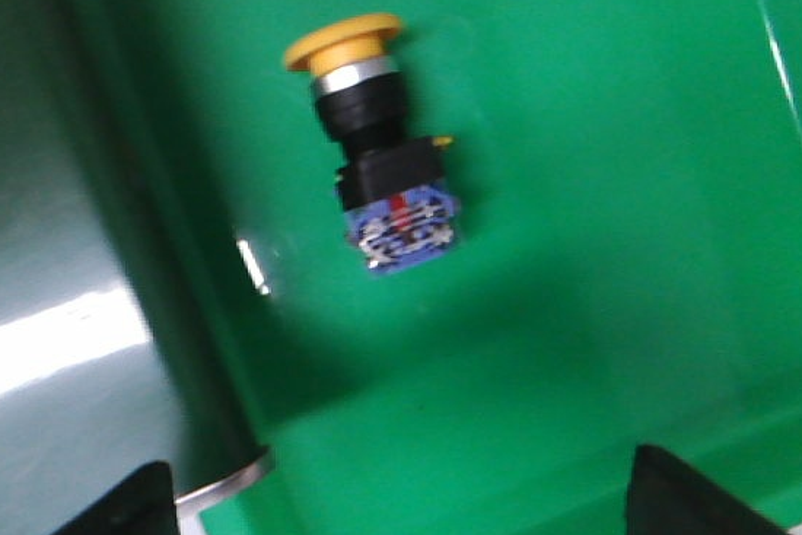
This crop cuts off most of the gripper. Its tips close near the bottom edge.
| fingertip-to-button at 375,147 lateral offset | left by 0.011 m |
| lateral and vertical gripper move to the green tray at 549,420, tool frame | right by 0.051 m; down by 0.058 m |
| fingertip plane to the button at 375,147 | 0.131 m |
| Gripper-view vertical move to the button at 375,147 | up |
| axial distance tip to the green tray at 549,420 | 0.136 m |
